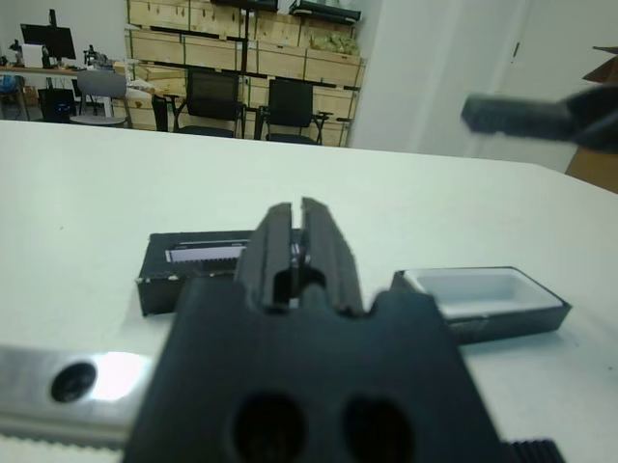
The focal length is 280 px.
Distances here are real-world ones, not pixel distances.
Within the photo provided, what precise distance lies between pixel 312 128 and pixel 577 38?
6.514ft

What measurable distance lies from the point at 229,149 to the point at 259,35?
8.716ft

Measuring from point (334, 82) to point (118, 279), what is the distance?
2.889 metres

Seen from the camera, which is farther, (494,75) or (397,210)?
(494,75)

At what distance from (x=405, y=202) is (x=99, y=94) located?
2.966m

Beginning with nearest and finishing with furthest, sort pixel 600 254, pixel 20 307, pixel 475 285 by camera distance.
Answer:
pixel 20 307, pixel 475 285, pixel 600 254

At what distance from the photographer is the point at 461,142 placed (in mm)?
2688

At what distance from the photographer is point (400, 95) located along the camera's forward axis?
2.527 metres

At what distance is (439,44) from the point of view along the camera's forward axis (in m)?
2.352

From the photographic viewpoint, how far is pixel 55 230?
0.230 metres

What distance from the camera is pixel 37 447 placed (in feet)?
0.325

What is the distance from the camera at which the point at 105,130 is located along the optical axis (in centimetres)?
56.2

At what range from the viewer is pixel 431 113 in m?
2.585

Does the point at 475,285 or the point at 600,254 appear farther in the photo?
the point at 600,254

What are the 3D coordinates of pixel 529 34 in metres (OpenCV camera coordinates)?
(1.880, -1.576, 2.180)

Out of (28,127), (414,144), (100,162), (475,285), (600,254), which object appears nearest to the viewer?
(475,285)

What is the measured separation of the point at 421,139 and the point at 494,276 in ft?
9.358

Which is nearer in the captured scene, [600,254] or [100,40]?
[600,254]

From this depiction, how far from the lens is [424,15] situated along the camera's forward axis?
226.8 centimetres

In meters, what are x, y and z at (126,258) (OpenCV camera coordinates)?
(-0.122, 0.018, 0.209)

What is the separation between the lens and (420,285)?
18.4cm

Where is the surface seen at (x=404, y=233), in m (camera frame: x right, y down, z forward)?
(0.118, 0.001, 0.301)

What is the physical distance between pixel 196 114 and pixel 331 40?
1.444 meters
